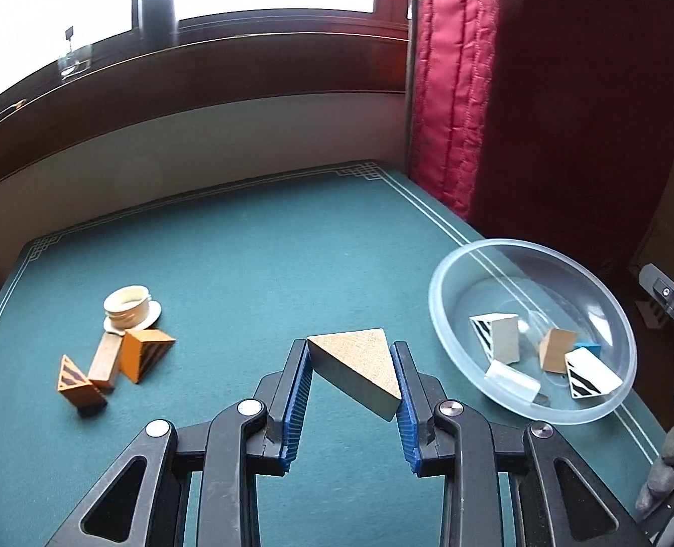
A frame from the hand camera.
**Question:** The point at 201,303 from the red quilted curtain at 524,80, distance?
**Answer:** 465 mm

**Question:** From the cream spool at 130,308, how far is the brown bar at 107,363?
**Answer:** 58 mm

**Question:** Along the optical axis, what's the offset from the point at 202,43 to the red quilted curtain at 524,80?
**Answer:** -64 mm

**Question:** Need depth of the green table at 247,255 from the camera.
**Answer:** 356 mm

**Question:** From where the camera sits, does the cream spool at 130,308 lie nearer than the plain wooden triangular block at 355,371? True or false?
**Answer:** false

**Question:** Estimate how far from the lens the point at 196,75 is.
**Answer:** 376 mm

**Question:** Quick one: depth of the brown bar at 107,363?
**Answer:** 212 mm

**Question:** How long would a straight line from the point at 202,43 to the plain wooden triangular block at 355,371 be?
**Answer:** 507 mm

